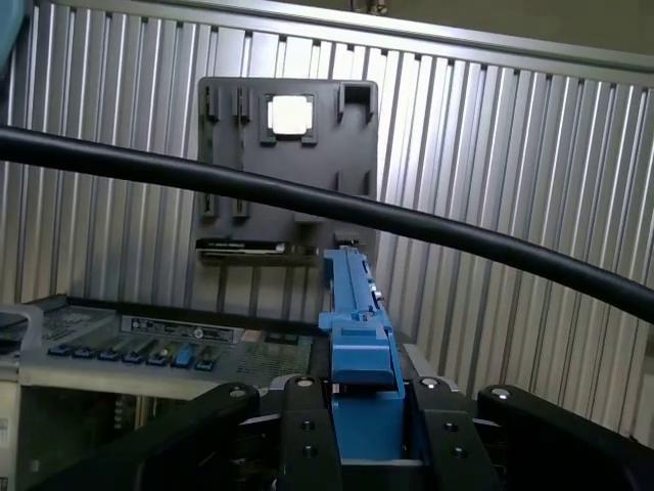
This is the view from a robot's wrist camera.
The small square chip located at (289,116) is at a depth of 17.7 inches.
Going straight from the small square chip located at (289,116) to point (133,307) covers 11.2 inches.
Point (132,221) sits 18.5 inches from the camera.
Point (245,210) has a depth from the camera of 17.7 inches.
